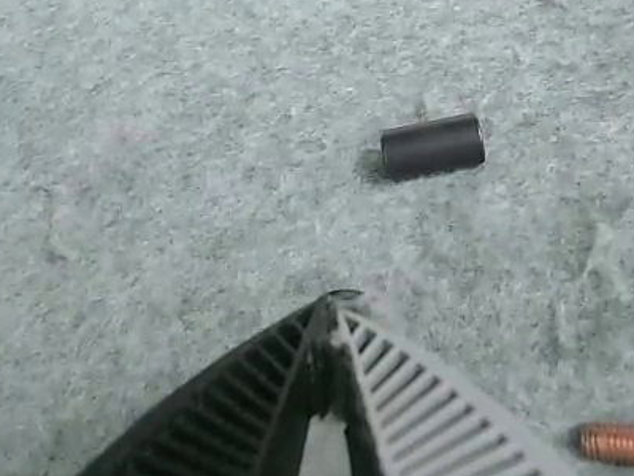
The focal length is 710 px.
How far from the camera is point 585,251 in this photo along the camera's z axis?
0.696 feet

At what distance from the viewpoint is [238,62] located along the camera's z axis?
32.3 cm

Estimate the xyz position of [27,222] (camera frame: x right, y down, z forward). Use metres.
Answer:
(-0.115, -0.006, 0.293)

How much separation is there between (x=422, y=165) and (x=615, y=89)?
7.7 cm

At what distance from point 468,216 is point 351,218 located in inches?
1.60

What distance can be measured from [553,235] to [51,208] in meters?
0.196

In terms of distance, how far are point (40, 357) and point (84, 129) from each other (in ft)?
0.382

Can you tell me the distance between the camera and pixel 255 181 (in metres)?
0.271

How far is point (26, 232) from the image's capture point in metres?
0.290

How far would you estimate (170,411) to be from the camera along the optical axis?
0.103m

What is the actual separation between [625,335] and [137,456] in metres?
0.147

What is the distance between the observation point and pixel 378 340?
12.1 centimetres

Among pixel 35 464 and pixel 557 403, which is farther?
pixel 35 464

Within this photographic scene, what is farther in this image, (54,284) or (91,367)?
(54,284)

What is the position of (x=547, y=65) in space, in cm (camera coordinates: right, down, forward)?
(8.8, -6.6, 26.6)

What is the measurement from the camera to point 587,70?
259mm

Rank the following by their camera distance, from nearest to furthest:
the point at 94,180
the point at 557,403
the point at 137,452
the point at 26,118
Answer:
the point at 137,452, the point at 557,403, the point at 94,180, the point at 26,118

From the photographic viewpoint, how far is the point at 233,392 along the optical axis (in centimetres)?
10.9

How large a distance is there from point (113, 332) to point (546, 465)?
184 mm

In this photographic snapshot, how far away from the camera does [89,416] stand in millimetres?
227

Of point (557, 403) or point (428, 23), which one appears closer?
point (557, 403)

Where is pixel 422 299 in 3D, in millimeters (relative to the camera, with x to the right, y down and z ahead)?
(32, 19, 219)

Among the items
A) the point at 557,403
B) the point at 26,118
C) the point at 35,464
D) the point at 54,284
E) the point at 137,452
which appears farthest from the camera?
the point at 26,118
